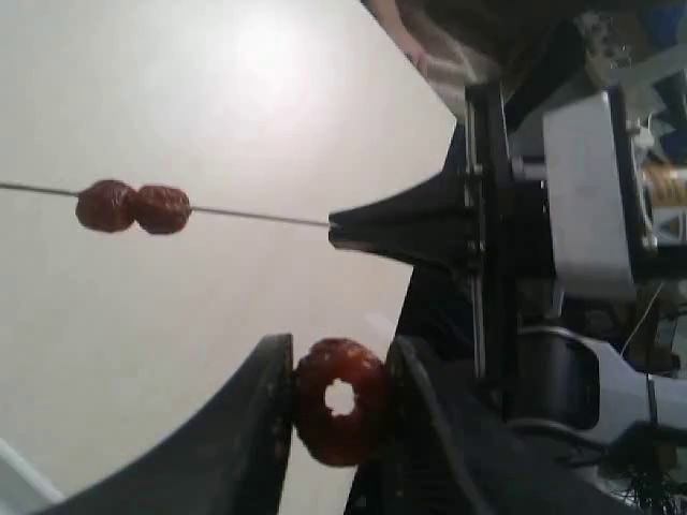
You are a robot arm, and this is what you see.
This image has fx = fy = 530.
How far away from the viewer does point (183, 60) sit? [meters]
0.473 m

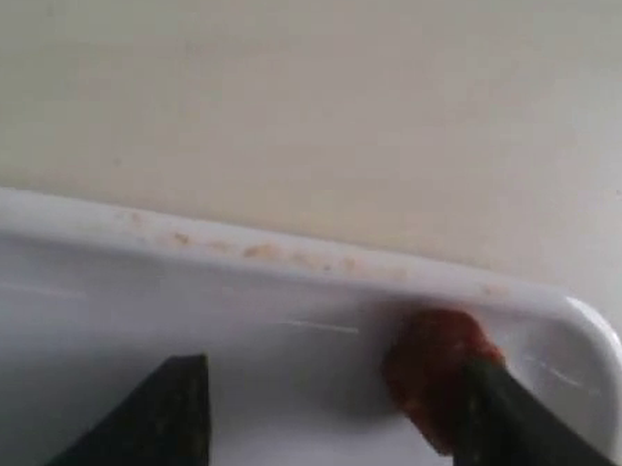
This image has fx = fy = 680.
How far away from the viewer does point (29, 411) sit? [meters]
0.119 m

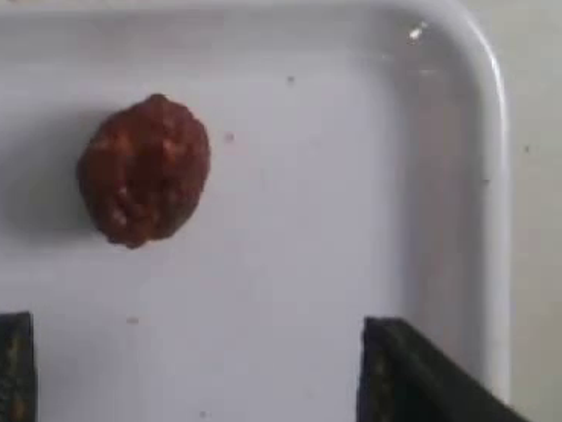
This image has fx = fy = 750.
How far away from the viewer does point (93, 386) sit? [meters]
0.147 m

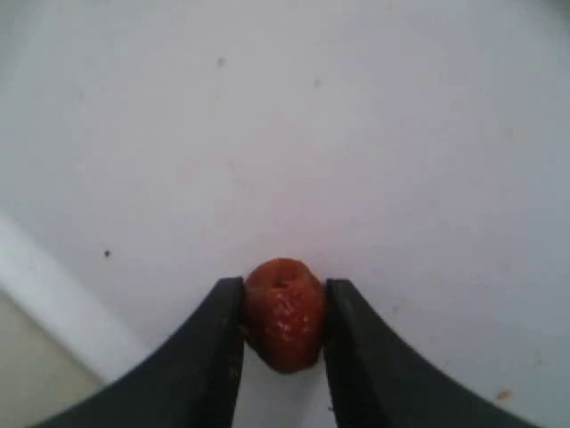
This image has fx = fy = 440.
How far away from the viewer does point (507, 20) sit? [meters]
0.092 m

